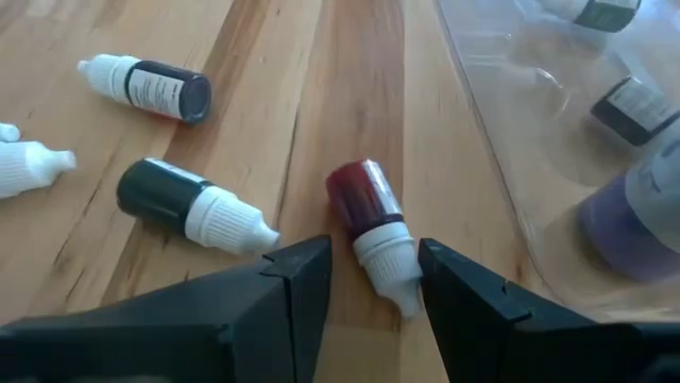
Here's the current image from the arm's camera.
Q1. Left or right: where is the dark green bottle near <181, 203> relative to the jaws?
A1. left

